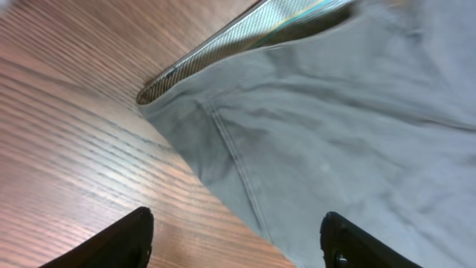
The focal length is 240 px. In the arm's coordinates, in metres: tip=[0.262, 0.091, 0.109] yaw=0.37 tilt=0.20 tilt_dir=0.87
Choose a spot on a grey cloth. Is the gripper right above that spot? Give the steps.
Grey cloth: pixel (321, 125)
Where the gripper would land: (213, 125)
Error right in the picture ≈ 0.099 m
Error up in the picture ≈ -0.004 m
Picture right, in the arm's axes = (cos(yaw), sin(yaw)) = (cos(0.37), sin(0.37)) = (0.932, 0.362)
Picture up, in the arm's axes = (-sin(yaw), cos(yaw)) = (-0.362, 0.932)
Move = error right * picture right + error up * picture up = 0.099 * (0.932, 0.362) + (-0.004) * (-0.362, 0.932) = (0.094, 0.032) m
New position = tip + move = (0.262, 0.091) + (0.094, 0.032) = (0.356, 0.123) m
Length of the move = sqrt(0.094^2 + 0.032^2) = 0.099 m
Lined up (within 0.02 m)? 0.099 >= 0.02, so no
